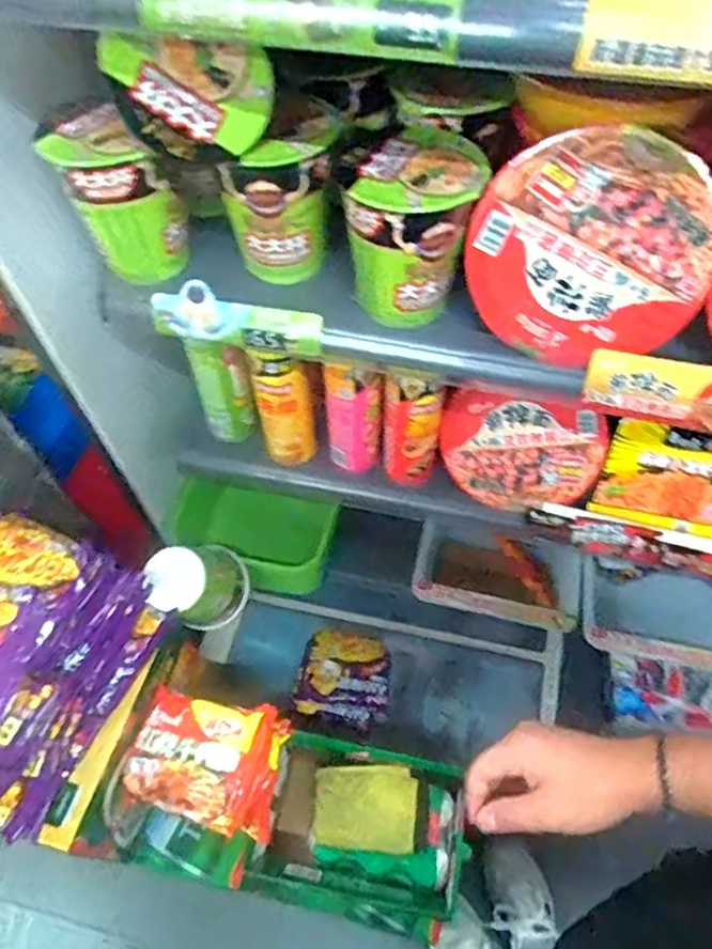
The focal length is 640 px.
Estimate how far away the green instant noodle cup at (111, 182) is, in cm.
59.1
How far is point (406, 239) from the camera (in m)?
0.50
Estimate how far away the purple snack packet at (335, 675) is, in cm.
107.9
